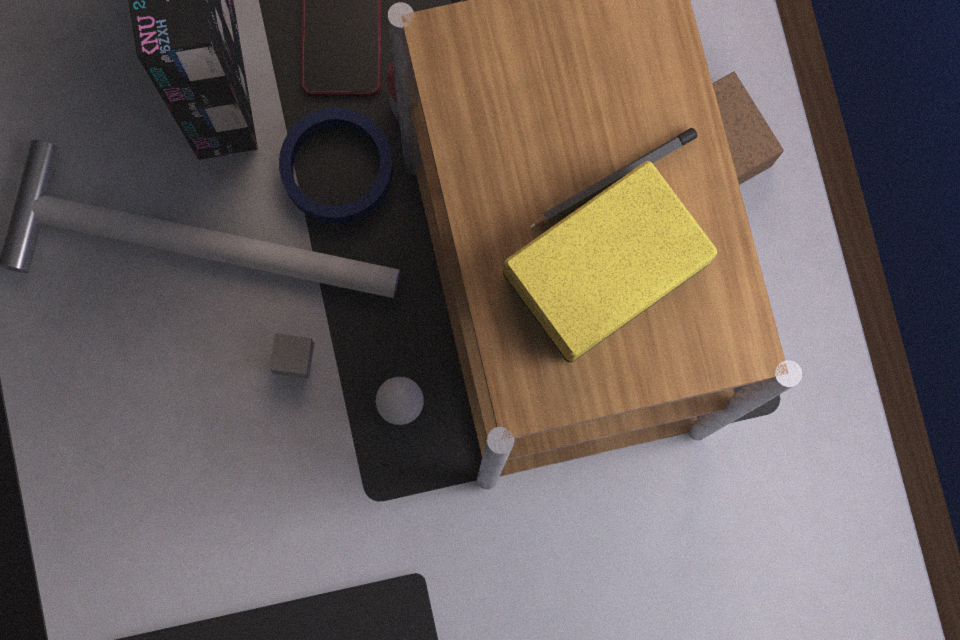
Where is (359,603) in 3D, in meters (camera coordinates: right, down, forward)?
(-0.099, 0.233, 1.356)

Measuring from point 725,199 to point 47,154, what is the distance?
2.089 ft

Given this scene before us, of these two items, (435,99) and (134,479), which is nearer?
(435,99)

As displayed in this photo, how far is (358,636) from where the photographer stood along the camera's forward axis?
53.22 inches

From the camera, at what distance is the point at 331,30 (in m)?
1.44

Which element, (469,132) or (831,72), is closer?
(469,132)

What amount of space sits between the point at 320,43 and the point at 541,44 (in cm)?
42.8

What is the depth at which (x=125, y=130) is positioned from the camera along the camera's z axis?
1.43 m

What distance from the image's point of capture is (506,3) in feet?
3.46

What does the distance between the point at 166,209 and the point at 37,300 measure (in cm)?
13.3

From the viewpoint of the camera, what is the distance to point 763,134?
138.1 centimetres

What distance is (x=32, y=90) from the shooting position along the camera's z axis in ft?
4.70

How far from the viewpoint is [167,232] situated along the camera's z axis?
54.65 inches

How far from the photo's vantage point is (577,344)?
0.98m

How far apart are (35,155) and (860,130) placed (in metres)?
1.04

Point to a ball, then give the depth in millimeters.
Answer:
(399, 400), 1355 millimeters

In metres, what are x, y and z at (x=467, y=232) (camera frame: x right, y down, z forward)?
(-0.008, -0.055, 1.030)

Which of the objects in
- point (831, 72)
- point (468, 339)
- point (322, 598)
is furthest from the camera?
point (831, 72)
